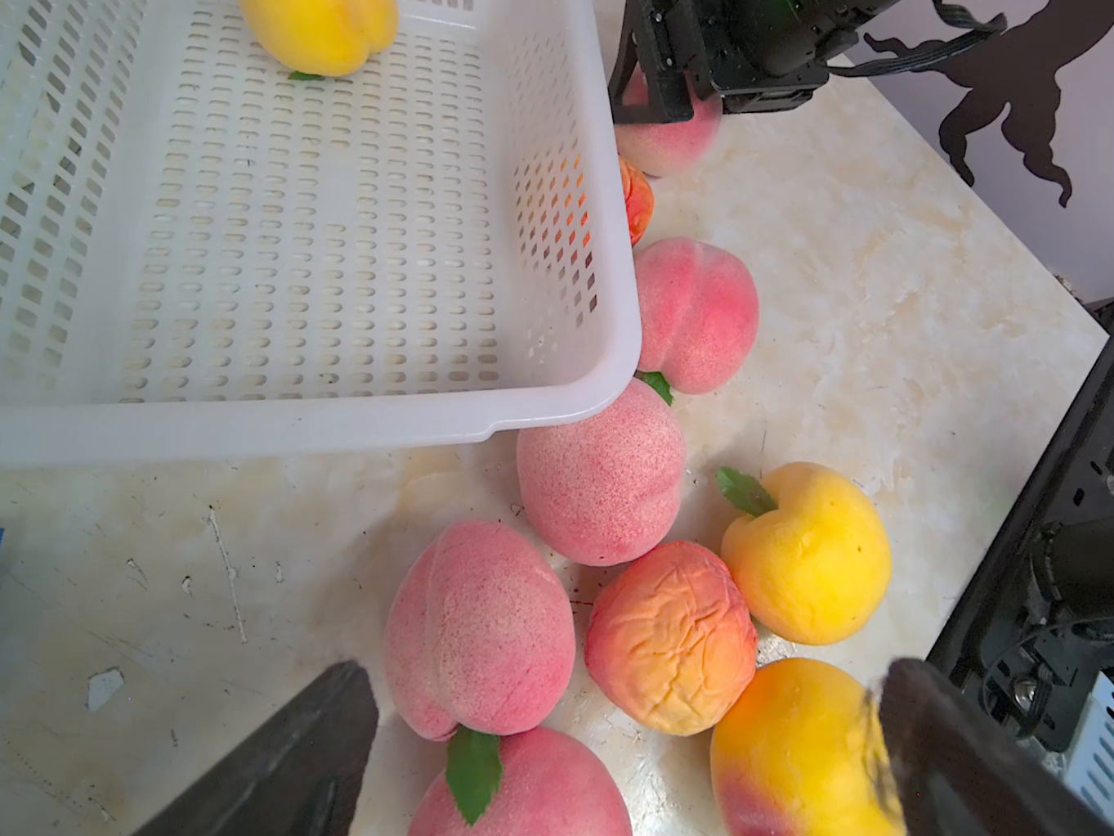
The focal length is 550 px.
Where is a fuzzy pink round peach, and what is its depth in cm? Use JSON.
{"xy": [480, 636], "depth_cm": 19.2}
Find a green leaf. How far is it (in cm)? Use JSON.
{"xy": [476, 748], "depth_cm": 19.0}
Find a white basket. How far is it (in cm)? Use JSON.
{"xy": [159, 251], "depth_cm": 27.3}
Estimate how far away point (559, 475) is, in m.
0.228
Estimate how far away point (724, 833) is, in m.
0.258
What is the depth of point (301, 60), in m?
0.304
